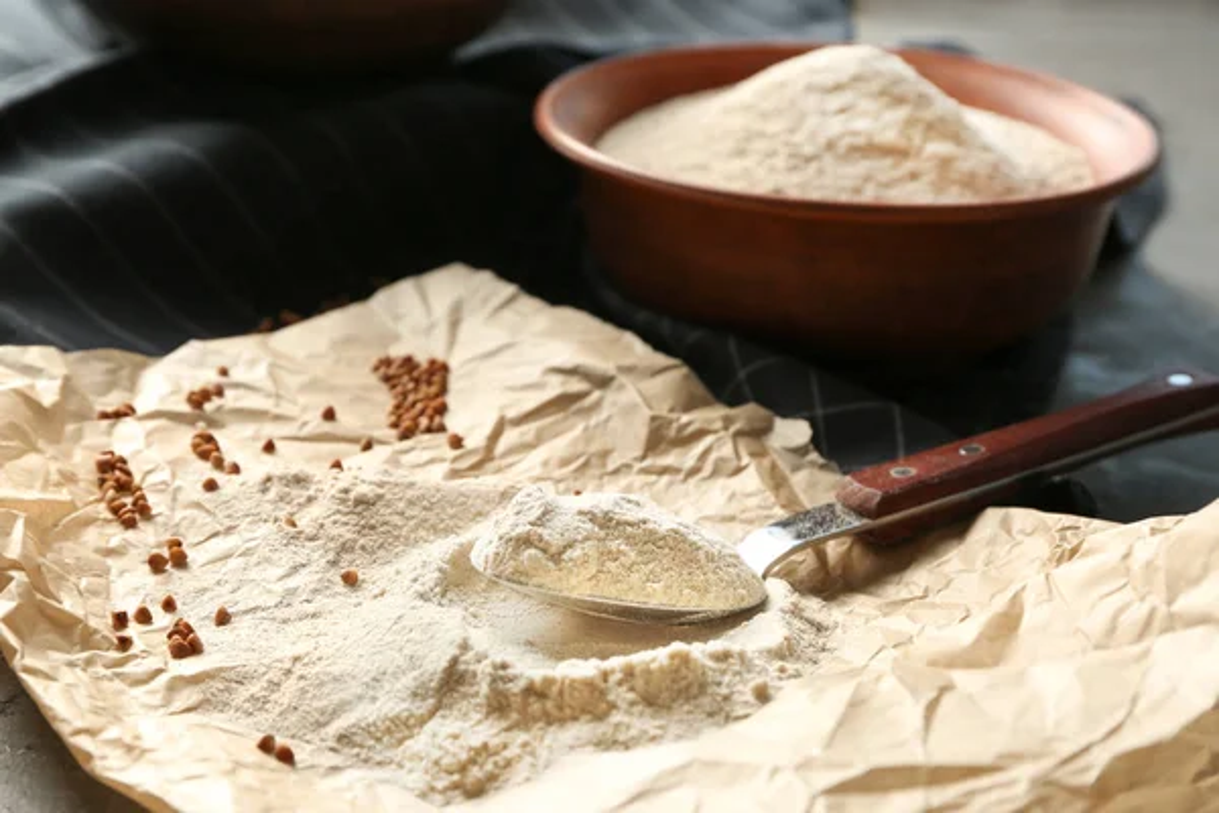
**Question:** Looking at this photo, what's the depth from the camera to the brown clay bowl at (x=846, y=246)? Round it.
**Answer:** About 20 inches

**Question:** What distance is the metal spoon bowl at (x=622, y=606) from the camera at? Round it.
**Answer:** About 16 inches

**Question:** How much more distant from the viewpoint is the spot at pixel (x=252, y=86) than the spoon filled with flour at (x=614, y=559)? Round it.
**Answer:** About 8 inches

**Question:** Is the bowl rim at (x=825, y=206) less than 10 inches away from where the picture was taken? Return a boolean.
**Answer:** False

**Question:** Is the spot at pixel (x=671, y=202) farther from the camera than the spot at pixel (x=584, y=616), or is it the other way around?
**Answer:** The spot at pixel (x=671, y=202)

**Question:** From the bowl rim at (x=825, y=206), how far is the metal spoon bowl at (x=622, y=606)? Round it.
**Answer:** About 5 inches

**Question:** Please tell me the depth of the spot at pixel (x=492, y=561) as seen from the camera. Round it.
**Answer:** About 16 inches

